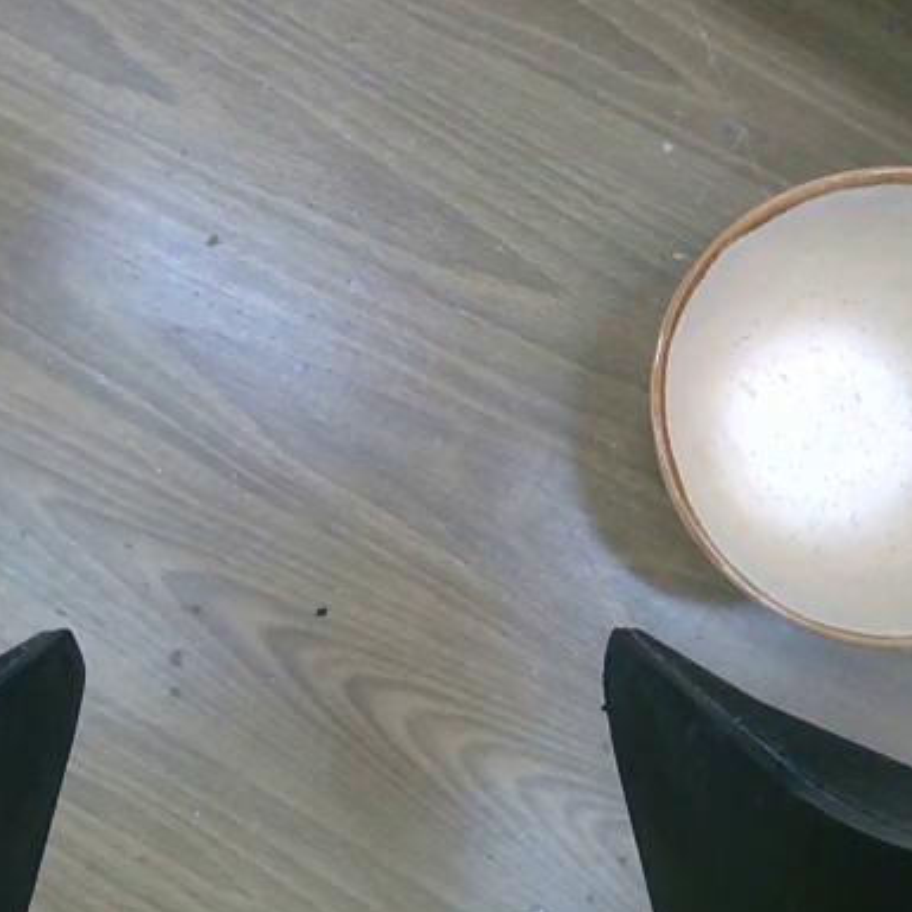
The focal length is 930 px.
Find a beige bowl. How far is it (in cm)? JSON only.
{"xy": [894, 361], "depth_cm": 26.2}
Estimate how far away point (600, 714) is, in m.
0.283
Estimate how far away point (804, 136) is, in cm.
27.6
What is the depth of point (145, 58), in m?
0.289
